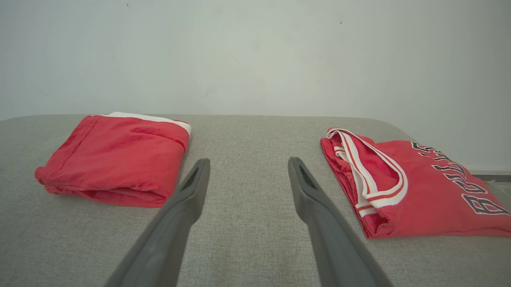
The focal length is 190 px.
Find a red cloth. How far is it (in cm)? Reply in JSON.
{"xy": [112, 166], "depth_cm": 21.5}
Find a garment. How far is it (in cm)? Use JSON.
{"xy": [416, 194], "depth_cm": 21.4}
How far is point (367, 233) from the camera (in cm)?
19.8
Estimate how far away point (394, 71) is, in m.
0.585
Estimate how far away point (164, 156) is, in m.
0.244
